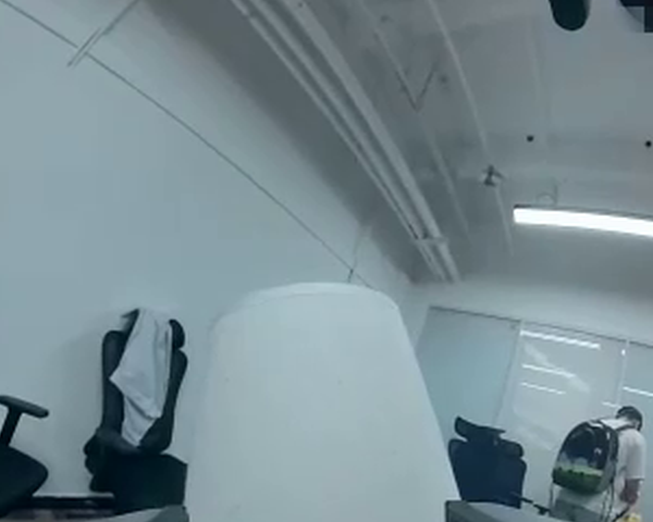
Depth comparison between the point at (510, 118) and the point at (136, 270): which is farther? The point at (510, 118)
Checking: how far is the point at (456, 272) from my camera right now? 3.74 meters
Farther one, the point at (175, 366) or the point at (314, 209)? The point at (314, 209)
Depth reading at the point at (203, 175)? 1.85 meters
